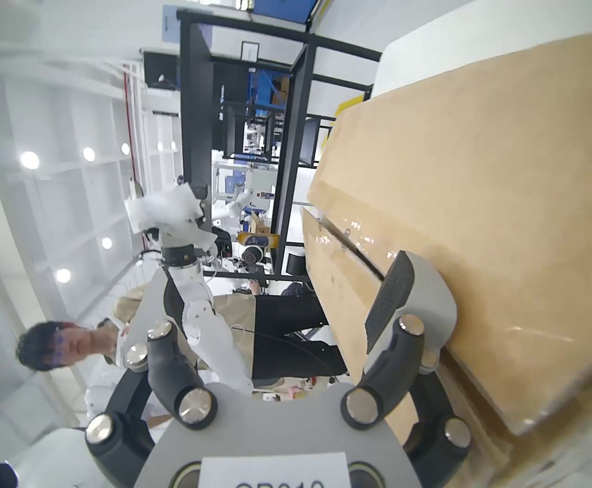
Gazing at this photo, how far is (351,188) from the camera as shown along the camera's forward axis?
0.18 meters

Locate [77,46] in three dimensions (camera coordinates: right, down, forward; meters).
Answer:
(-3.100, -3.033, 2.965)

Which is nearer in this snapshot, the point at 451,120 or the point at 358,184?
the point at 451,120

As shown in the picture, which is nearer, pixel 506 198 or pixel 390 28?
pixel 506 198

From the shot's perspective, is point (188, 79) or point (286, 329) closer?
point (188, 79)

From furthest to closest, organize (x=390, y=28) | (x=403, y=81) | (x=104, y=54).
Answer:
(x=104, y=54) > (x=390, y=28) > (x=403, y=81)

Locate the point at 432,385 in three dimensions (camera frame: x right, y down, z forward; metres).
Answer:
(0.050, 0.047, 0.076)

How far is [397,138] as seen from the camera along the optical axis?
0.453 ft

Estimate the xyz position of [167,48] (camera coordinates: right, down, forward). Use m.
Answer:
(-1.717, -2.892, 3.032)

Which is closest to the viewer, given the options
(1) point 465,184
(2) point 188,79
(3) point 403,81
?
(1) point 465,184

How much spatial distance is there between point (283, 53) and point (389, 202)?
4149mm

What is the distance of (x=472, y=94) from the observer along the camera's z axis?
8.9cm

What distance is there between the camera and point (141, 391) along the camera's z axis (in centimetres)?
7.4

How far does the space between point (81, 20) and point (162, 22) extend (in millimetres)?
1211

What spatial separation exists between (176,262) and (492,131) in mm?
425

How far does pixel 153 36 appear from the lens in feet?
9.68

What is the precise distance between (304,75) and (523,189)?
728 mm

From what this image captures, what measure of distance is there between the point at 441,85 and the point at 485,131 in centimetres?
4.4

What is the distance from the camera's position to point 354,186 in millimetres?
179

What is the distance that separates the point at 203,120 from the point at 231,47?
324.1 centimetres

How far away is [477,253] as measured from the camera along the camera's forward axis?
3.18 inches

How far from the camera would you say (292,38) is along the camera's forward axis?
57.9 centimetres

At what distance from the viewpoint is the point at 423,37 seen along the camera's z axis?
366mm
